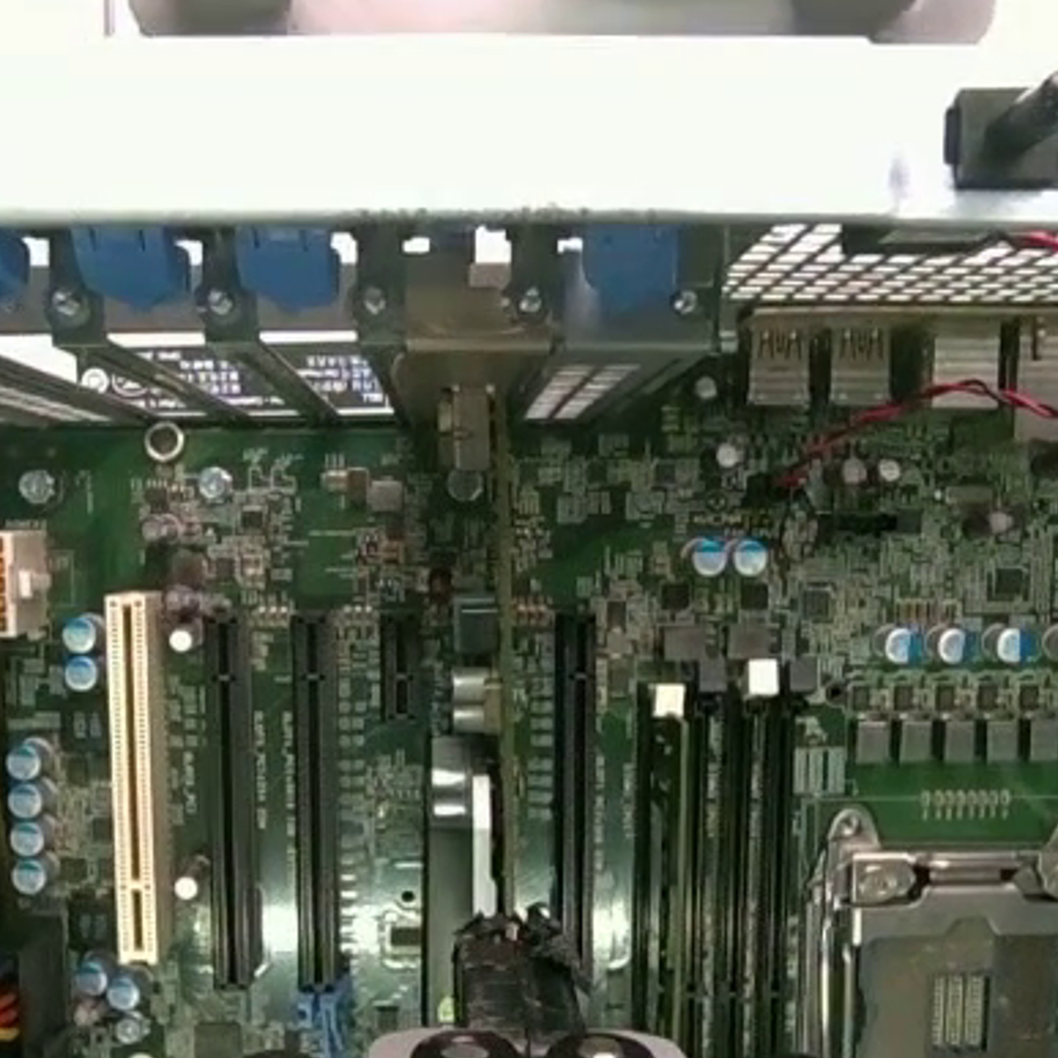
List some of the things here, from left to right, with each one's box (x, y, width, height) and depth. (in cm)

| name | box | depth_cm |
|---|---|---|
| blue capacitor | [5, 735, 52, 47] | 24.9 |
| blue capacitor | [8, 820, 41, 38] | 25.0 |
| blue capacitor | [60, 612, 44, 44] | 24.7 |
| blue capacitor | [63, 656, 38, 38] | 24.7 |
| blue plastic clip | [71, 227, 120, 85] | 13.0 |
| white PCI slot | [104, 593, 68, 372] | 24.1 |
| blue capacitor | [104, 968, 44, 44] | 25.6 |
| black RAM slot | [208, 621, 57, 366] | 25.6 |
| blue plastic clip | [235, 227, 107, 85] | 13.0 |
| black RAM slot | [293, 615, 49, 375] | 25.4 |
| black RAM slot | [380, 612, 41, 110] | 25.2 |
| black RAM slot | [552, 615, 44, 366] | 24.8 |
| blue plastic clip | [582, 224, 99, 93] | 13.2 |
| blue capacitor | [875, 626, 49, 38] | 24.8 |
| blue capacitor | [981, 623, 58, 41] | 24.7 |

